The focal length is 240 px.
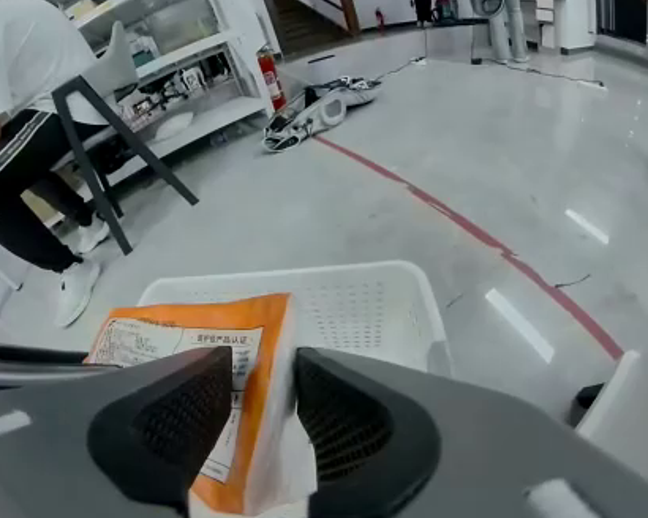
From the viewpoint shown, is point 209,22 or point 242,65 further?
point 242,65

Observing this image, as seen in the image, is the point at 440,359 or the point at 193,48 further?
the point at 193,48

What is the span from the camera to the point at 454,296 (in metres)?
0.439

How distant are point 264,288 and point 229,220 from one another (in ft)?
1.718

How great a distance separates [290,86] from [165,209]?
4.518 feet

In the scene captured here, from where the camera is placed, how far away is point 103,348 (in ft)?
0.370

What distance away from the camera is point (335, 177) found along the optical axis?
763 millimetres

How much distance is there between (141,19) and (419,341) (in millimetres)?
2058

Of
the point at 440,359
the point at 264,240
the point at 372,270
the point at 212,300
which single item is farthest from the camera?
the point at 264,240

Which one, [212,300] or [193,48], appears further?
[193,48]

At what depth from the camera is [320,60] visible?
1360 millimetres

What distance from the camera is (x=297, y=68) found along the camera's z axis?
148.3cm

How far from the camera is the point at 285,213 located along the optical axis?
68.5cm

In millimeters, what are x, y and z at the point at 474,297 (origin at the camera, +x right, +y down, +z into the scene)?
(277, 74, 428)

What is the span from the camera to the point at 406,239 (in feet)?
1.783

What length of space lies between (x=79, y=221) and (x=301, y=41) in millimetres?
4055

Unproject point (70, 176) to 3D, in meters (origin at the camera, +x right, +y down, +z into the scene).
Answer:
(-1.760, -0.555, 1.019)

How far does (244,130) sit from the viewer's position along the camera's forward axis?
4.515ft

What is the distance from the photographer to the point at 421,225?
56.3cm

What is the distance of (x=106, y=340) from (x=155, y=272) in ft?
2.059

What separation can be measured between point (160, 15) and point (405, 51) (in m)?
2.096

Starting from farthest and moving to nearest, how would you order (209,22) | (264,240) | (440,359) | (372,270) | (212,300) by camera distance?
(209,22), (264,240), (212,300), (372,270), (440,359)

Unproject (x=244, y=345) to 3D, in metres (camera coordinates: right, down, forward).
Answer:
(-0.040, 0.046, 0.119)
